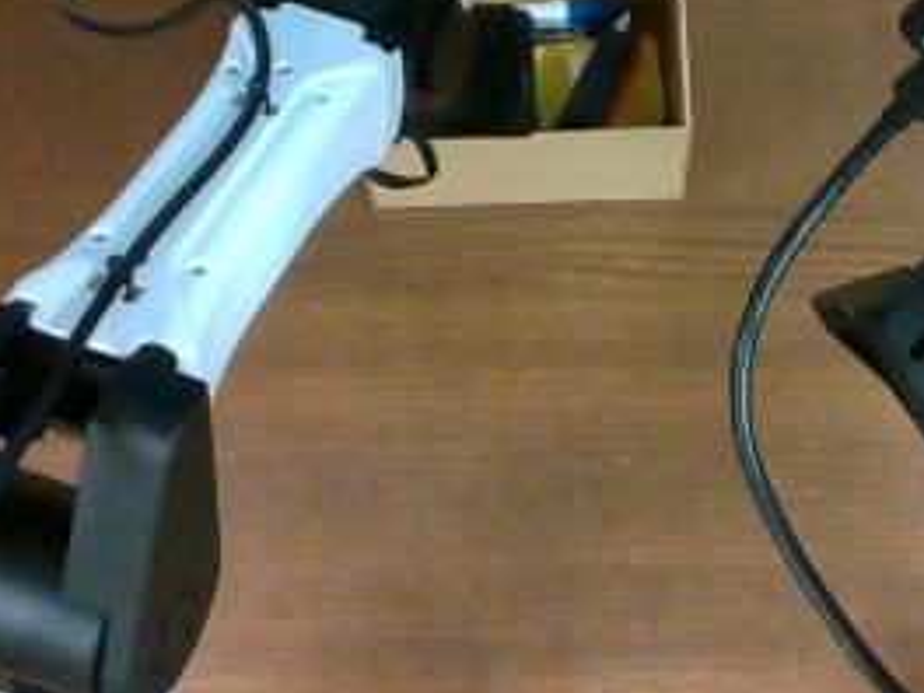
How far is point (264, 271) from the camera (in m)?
0.545
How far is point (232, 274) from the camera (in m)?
0.516
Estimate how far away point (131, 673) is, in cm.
47.9
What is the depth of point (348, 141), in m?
0.586
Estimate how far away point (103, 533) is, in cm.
46.7
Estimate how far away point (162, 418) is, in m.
0.458
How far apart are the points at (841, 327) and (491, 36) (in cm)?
34.9
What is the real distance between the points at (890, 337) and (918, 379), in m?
0.016
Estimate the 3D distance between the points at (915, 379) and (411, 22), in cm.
25.5
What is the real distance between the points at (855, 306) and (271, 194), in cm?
20.5
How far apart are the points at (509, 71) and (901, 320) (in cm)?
40.3
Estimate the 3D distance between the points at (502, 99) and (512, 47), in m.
0.027
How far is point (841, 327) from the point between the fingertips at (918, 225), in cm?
5.1
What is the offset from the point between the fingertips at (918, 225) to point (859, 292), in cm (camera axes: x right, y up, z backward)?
-3.1, -1.9, 7.0
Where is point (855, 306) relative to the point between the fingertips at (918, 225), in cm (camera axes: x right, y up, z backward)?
-3.4, -2.2, 8.4
